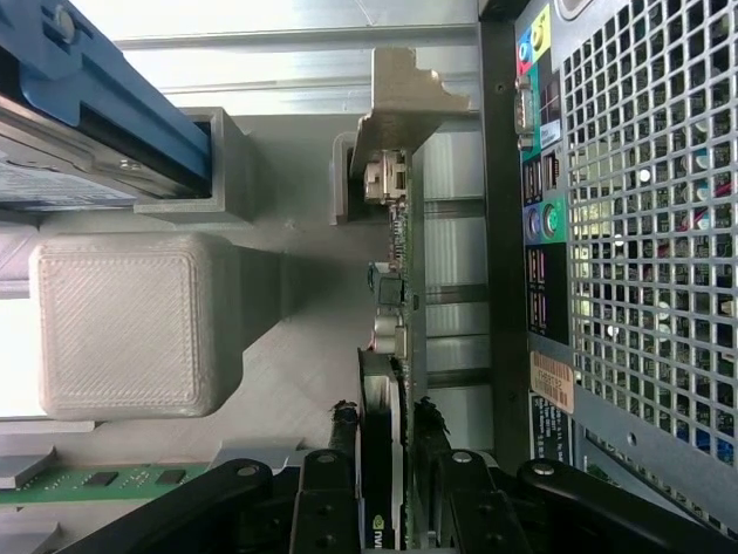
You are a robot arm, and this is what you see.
### Judging from the image, how far is pixel 649,113 from the gpu at 390,347? Round it.
That's roughly 10 cm.

### Taking depth into account, what's the distance between pixel 337,172 and pixel 46,26? Round it.
I'd say 10 cm.

### Which is the closer of the two, pixel 587,199 or pixel 316,374?
pixel 587,199

